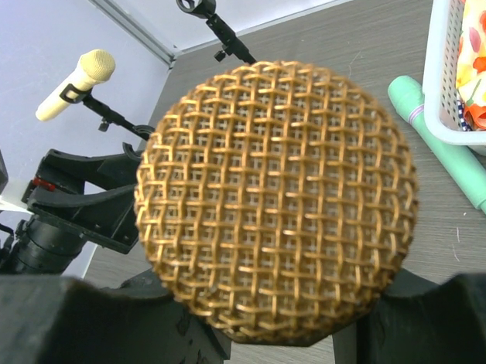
I'm trying to figure out if the mint-green microphone at pixel (483,192) or the golden-brown microphone at pixel (275,189) is closer to the camera. Which? Answer in JSON.
Answer:
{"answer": "golden-brown microphone"}
how wide would u say the golden-brown microphone at pixel (275,189) is
(Unit: cm) Answer in JSON.
Answer:
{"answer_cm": 5.4}
